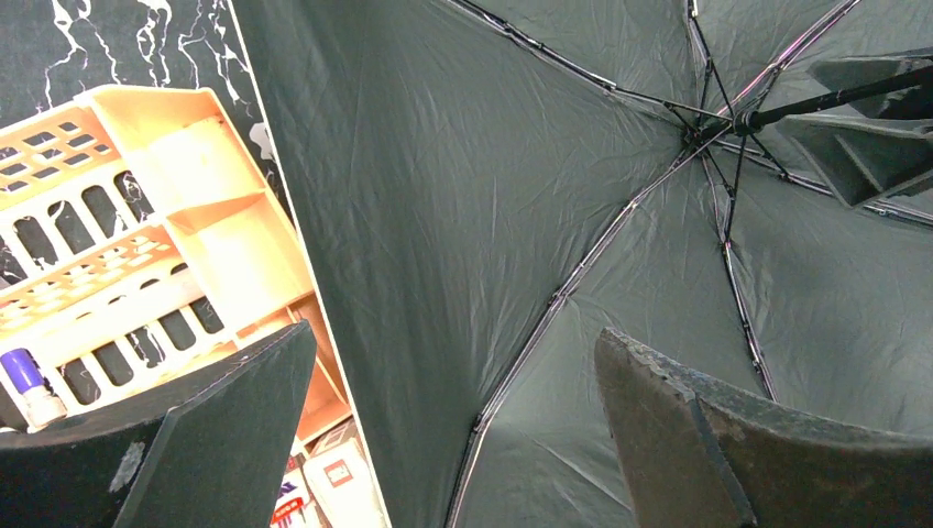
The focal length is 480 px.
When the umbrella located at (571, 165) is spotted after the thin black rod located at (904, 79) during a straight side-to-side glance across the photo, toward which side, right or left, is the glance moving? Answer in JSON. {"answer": "left"}
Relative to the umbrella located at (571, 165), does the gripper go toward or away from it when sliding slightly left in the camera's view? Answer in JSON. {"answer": "away from"}
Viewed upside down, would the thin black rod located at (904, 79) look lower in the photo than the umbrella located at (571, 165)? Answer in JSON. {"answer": "yes"}
